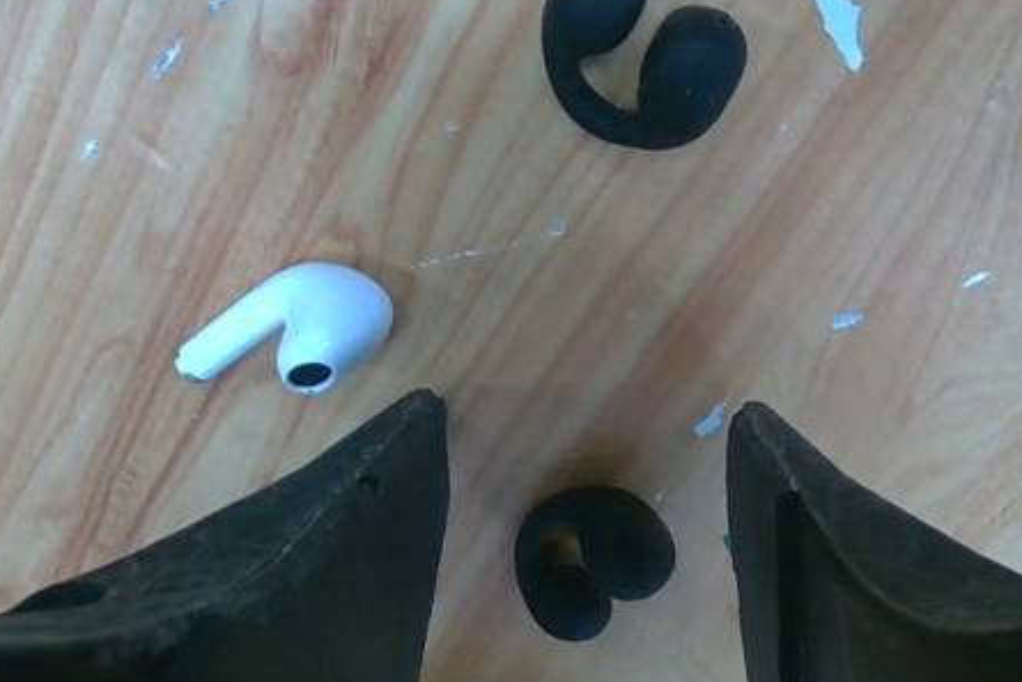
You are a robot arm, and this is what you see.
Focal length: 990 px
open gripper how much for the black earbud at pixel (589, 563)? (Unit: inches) That'd be about 1.0 in.
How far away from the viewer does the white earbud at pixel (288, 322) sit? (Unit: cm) 14.0 cm, roughly.
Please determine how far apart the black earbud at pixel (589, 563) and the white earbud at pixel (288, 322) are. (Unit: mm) Approximately 59 mm.
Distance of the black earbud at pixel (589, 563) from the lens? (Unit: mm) About 155 mm.
